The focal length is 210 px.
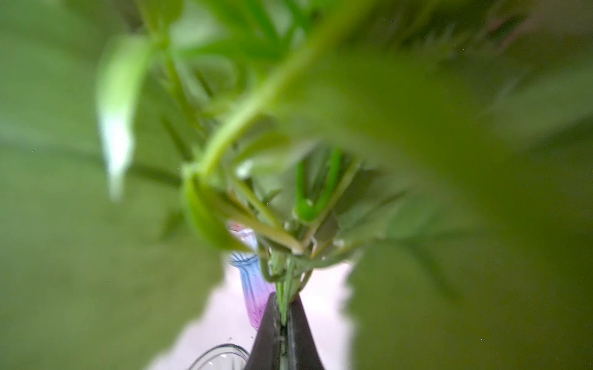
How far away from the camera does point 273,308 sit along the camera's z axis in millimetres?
80

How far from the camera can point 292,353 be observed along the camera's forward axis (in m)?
0.062

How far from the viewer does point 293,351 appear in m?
0.062

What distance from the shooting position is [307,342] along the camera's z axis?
0.212 ft

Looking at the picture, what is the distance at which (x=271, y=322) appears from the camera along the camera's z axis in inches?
2.88

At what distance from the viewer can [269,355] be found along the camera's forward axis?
0.198 feet
